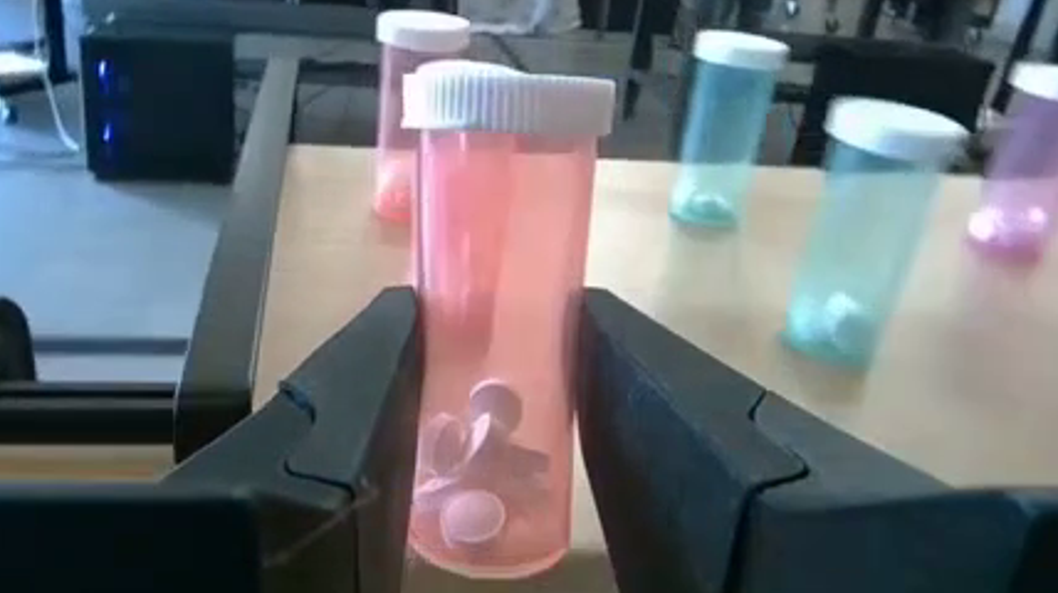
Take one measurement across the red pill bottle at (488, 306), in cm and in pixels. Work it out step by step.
Real span ~ 6.3 cm
Edge pixels: (461, 574), (512, 70)
Span in the image = sqrt((512 - 461)**2 + (574 - 70)**2) = 507 px
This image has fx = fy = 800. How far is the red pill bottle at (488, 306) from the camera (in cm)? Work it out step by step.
Depth = focal length * real span / span in the image = 800 * 6.3 / 507 = 9.9 cm
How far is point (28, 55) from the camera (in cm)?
321.3
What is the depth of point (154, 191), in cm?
268.1
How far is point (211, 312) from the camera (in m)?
0.14
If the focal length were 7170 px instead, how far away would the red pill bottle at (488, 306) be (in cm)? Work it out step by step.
Depth = focal length * real span / span in the image = 7170 * 6.3 / 507 = 89.1 cm
